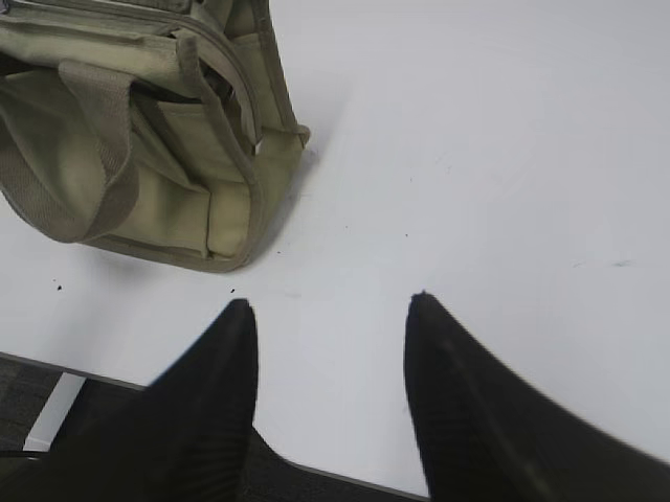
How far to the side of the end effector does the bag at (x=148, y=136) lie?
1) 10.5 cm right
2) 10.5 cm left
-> 2
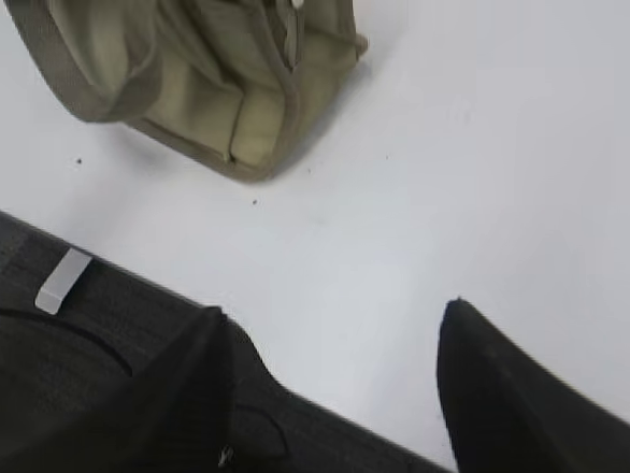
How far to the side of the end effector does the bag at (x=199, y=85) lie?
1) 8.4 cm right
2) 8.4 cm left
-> 2
